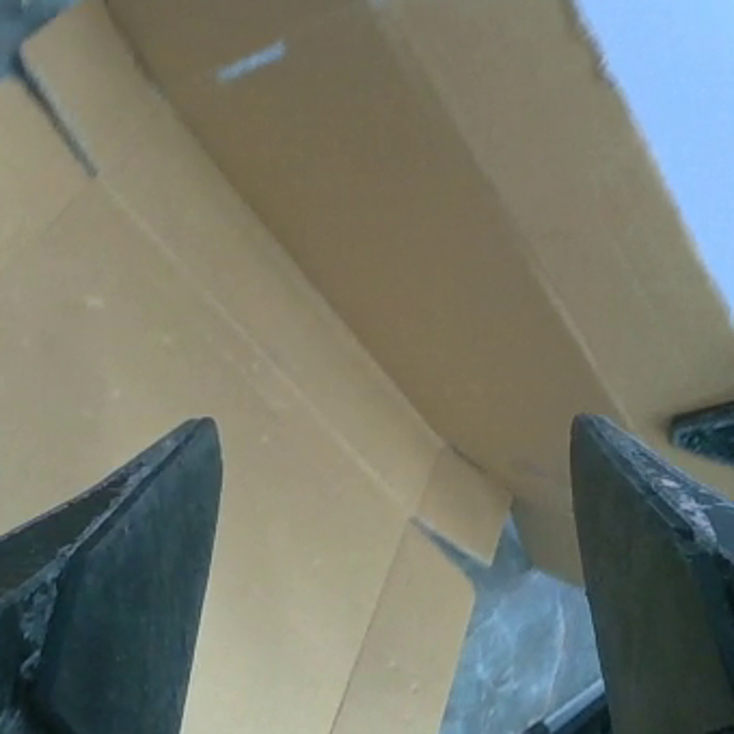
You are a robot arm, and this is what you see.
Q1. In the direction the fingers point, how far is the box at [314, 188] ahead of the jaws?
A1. Approx. 0.213 meters.

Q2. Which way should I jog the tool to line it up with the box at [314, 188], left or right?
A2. Left, as far as I can tell.

